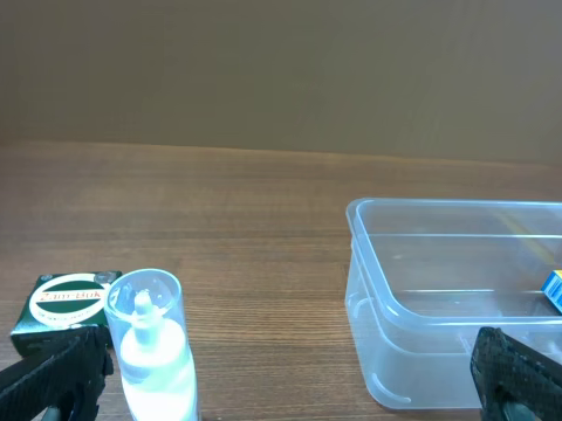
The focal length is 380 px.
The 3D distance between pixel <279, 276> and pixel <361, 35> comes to 36.5 centimetres.
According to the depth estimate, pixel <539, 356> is 7.3 centimetres from the camera.
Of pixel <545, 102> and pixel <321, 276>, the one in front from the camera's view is pixel <321, 276>.
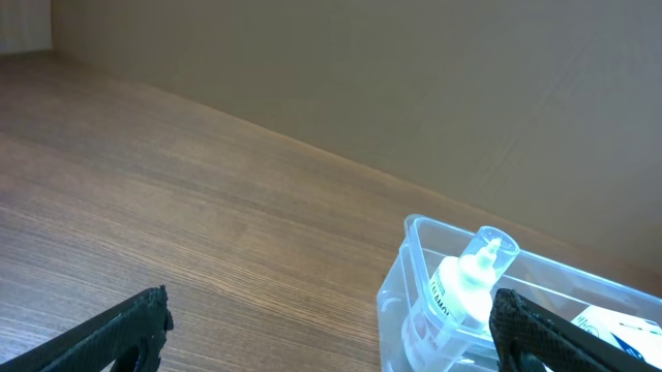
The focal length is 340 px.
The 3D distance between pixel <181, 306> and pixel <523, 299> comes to 25.6 centimetres.
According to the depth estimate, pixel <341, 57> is 54.1 centimetres from the camera.
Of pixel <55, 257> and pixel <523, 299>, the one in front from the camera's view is pixel <523, 299>.
